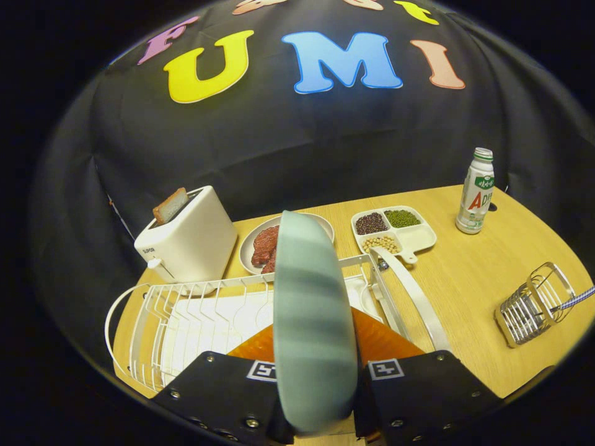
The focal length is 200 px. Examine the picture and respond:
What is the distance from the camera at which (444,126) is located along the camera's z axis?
19.41 inches

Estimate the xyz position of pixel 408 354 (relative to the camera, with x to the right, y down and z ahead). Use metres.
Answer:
(0.049, 0.071, 0.065)

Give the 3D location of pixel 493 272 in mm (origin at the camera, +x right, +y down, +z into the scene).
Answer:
(344, 100, 221)

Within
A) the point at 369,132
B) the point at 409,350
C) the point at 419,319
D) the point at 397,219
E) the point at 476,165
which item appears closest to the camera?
the point at 409,350

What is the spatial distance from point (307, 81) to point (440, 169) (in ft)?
1.897

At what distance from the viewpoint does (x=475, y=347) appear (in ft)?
0.442

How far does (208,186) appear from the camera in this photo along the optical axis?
436mm

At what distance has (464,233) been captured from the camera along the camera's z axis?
33.0cm

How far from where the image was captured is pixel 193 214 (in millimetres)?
346

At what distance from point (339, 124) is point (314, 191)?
0.854 feet

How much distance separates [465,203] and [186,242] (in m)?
0.535

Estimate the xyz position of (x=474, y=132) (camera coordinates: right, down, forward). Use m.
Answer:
(0.652, -0.424, 0.472)

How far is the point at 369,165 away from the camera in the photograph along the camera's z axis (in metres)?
0.601

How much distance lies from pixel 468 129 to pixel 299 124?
2.071ft

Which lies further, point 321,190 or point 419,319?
point 321,190

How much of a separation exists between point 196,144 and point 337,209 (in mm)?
494

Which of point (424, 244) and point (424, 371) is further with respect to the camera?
point (424, 244)

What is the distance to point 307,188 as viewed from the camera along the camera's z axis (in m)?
0.643

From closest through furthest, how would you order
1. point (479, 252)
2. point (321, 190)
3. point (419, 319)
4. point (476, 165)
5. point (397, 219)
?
1. point (419, 319)
2. point (476, 165)
3. point (479, 252)
4. point (397, 219)
5. point (321, 190)

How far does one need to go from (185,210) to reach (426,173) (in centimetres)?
74.1

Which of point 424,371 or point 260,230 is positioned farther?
point 260,230

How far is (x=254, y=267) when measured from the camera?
40.7 cm

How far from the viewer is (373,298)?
0.262m
